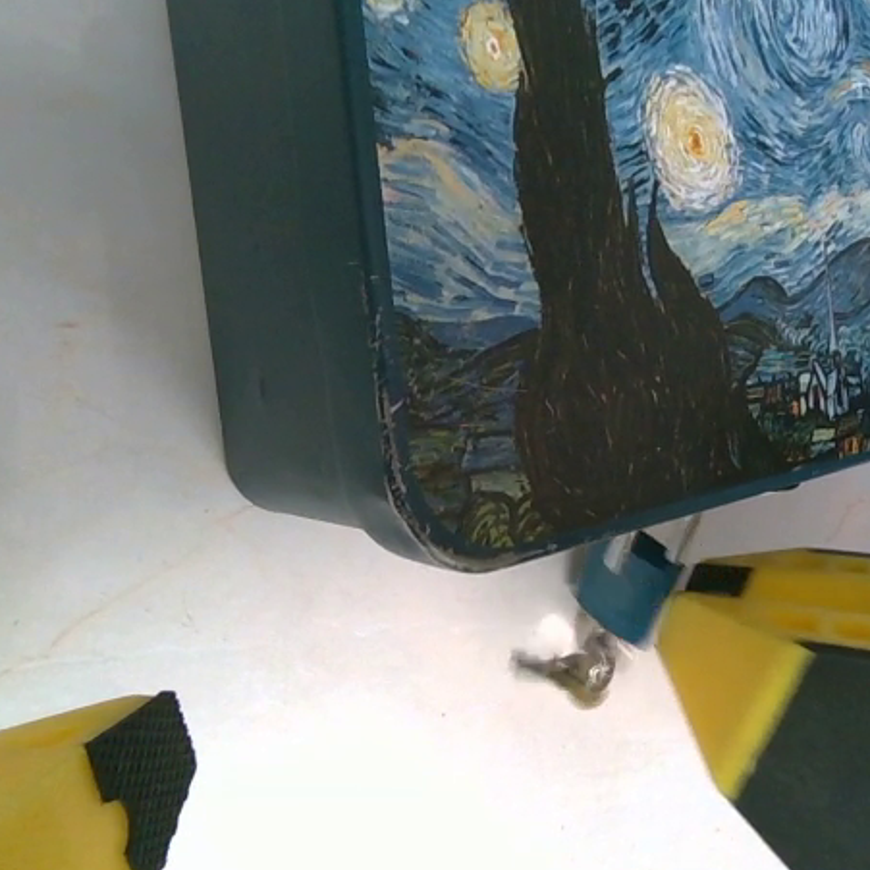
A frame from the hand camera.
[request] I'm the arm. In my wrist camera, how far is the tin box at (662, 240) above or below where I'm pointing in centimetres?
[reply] 5.1 cm up
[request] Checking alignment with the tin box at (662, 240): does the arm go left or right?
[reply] Right
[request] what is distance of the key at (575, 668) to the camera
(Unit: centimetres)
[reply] About 20.9 cm
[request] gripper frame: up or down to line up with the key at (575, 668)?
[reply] Down
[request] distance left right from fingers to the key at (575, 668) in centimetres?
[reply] 0.6 cm to the right
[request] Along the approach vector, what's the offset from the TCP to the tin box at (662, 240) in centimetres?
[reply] About 5.0 cm
